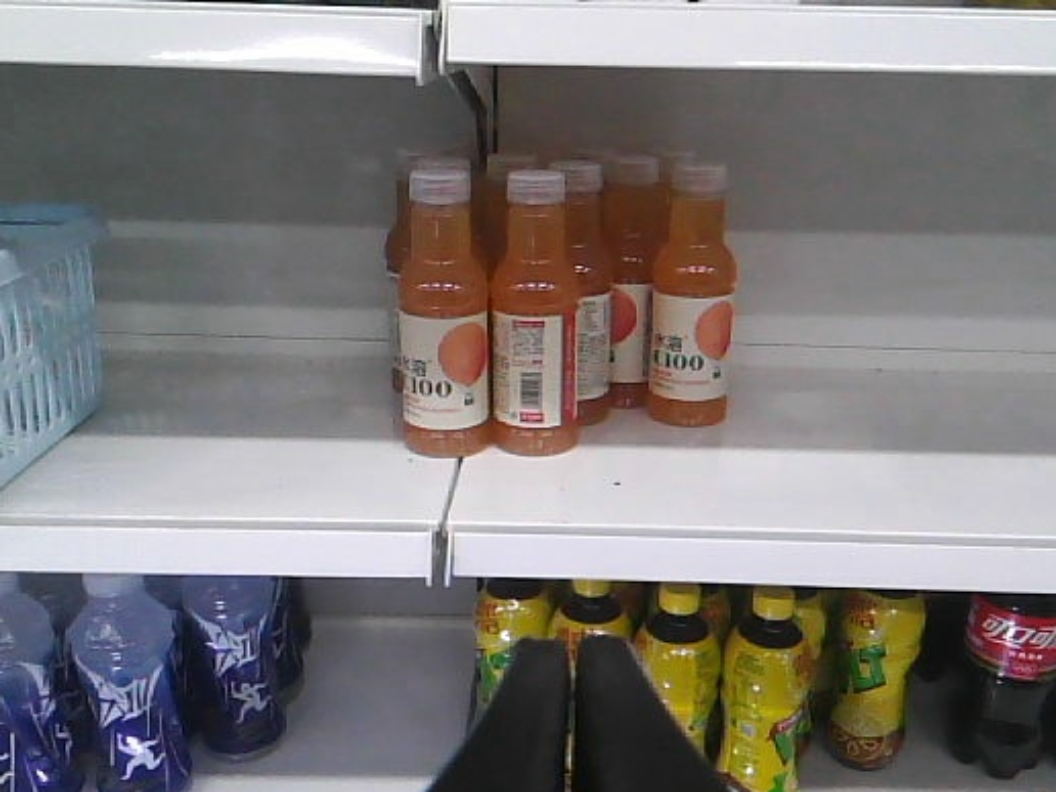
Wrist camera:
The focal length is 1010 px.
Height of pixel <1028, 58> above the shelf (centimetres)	28.2
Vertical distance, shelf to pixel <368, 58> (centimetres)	27.5
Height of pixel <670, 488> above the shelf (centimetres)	0.0
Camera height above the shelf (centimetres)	30.8
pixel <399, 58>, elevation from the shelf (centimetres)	27.6
